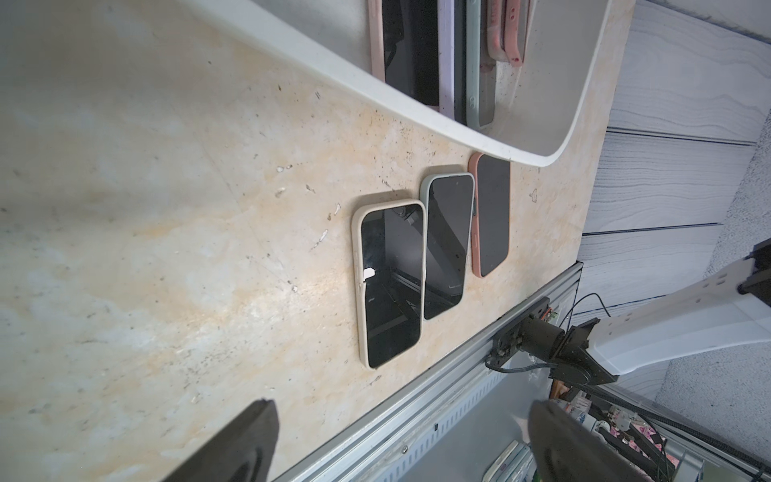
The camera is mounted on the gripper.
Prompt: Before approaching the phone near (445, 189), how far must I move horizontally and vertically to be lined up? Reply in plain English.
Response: 5.1 centimeters to the right and 2.1 centimeters up, roughly.

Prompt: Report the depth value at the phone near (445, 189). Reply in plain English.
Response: That's 26.3 centimeters.

